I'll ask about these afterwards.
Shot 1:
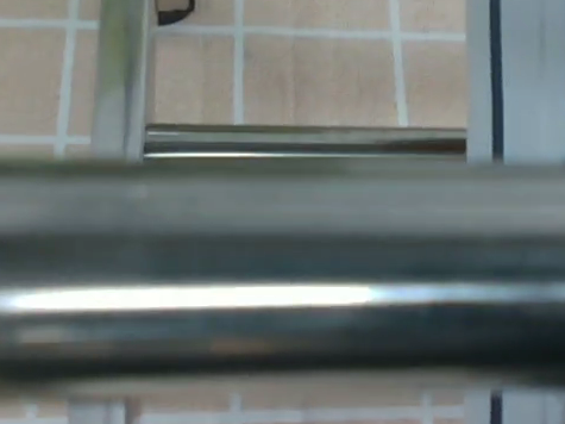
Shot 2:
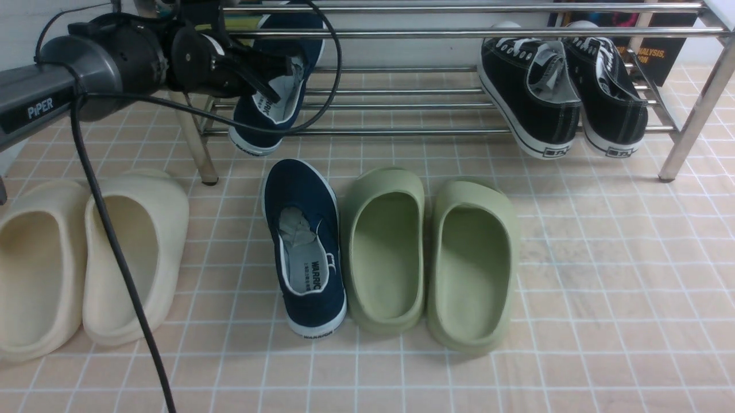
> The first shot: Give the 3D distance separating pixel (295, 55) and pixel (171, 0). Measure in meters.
0.041m
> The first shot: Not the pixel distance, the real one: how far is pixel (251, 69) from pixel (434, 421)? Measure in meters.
0.120m
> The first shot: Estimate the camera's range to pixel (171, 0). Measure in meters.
0.328m
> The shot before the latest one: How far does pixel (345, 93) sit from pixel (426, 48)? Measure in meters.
0.033m
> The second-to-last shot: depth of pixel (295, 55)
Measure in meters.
0.329m
